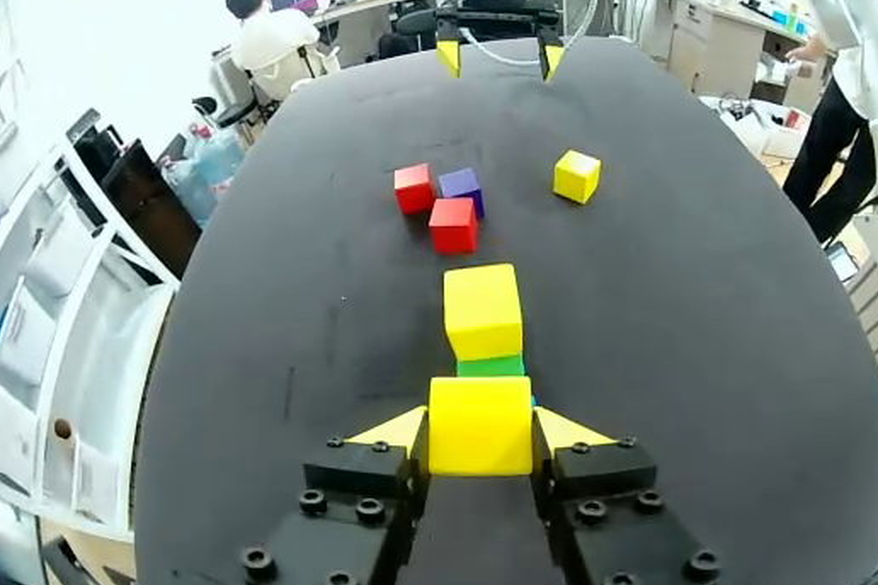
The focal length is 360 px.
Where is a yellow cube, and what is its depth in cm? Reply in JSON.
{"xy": [480, 414], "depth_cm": 9.6}
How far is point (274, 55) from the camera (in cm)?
136.4
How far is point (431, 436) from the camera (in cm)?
9.5
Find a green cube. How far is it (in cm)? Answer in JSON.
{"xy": [506, 366], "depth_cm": 15.7}
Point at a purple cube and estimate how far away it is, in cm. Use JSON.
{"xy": [456, 184], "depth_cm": 28.2}
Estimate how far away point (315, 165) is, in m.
0.39
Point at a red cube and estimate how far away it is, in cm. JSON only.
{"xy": [453, 225], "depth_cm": 25.5}
